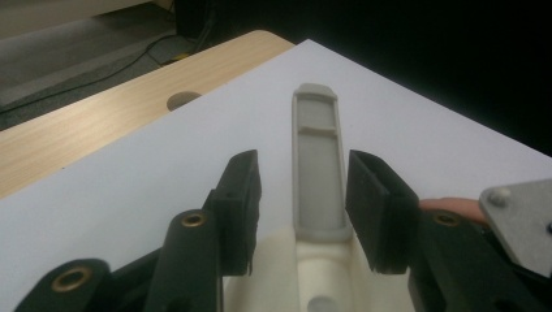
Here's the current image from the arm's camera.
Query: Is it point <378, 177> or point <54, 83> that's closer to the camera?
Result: Point <378, 177>.
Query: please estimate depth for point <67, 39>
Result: 148.6 cm.
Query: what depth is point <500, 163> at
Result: 34.7 cm.
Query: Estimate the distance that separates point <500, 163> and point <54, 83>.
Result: 160.5 cm.
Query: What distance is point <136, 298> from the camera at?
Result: 6.0 cm.
